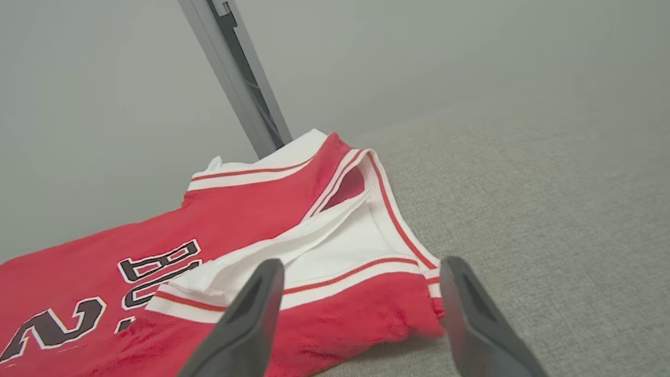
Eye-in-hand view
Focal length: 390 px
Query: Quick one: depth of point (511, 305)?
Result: 16.1 cm
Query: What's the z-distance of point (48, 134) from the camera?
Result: 66.3 cm
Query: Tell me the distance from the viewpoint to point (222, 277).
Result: 21.5 cm
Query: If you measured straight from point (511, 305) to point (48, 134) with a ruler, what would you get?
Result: 76.1 cm
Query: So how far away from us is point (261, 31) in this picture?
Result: 59.9 cm
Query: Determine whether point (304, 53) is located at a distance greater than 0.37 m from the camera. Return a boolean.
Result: true
